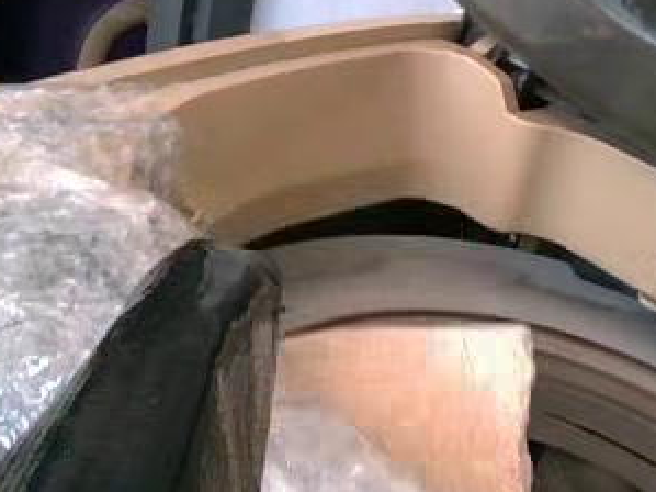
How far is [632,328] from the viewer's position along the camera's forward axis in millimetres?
451

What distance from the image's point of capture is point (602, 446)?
45.6cm

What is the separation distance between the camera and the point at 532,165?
469 millimetres

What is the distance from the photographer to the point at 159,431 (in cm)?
6.6

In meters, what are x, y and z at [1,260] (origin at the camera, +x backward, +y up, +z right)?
(-0.216, -0.003, -0.075)

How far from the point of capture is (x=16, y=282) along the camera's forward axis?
209 millimetres

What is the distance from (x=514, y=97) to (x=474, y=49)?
0.035 meters

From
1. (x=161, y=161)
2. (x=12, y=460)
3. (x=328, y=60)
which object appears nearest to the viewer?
(x=12, y=460)

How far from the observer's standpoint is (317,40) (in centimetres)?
42.0

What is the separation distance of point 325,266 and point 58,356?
0.926ft

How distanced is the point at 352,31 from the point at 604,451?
0.251 meters

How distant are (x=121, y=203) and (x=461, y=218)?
0.292 m

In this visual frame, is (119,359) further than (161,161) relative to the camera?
No

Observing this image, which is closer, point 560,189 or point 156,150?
point 156,150

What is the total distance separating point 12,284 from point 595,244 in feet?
1.097

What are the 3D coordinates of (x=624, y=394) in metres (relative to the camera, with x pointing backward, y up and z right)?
(-0.443, -0.075, 0.151)

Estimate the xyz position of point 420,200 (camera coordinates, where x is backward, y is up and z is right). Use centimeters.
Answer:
(-50.1, 2.6, 5.2)

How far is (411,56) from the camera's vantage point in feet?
1.478

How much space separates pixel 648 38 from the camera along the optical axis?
422mm

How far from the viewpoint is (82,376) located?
0.245ft

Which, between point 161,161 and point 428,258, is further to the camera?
point 428,258

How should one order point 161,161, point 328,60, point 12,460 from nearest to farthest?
point 12,460, point 161,161, point 328,60

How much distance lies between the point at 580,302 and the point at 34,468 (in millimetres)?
430
